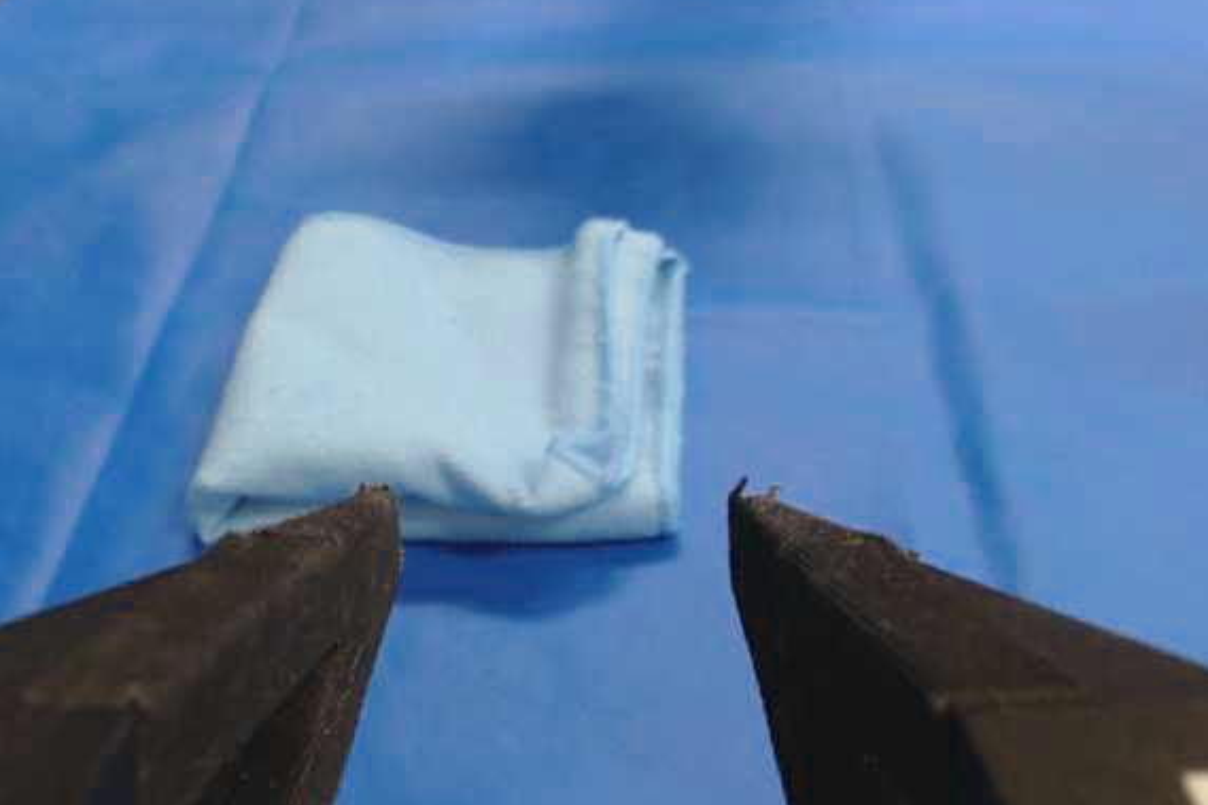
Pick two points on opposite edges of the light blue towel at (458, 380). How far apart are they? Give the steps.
Actual size ≈ 14.7 cm
Opposite edges: (230, 376), (682, 384)
Apparent size = √((682 − 230)² + (384 − 376)²) = 452 px
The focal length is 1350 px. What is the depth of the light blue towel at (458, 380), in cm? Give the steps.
Depth = focal length × actual size ÷ apparent size = 1350 × 14.7 ÷ 452 = 43.9 cm
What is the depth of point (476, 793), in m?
0.344
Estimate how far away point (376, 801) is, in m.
0.344
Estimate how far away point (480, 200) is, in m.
0.547
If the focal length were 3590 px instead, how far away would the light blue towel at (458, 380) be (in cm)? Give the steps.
Depth = focal length × actual size ÷ apparent size = 3590 × 14.7 ÷ 452 = 116.8 cm
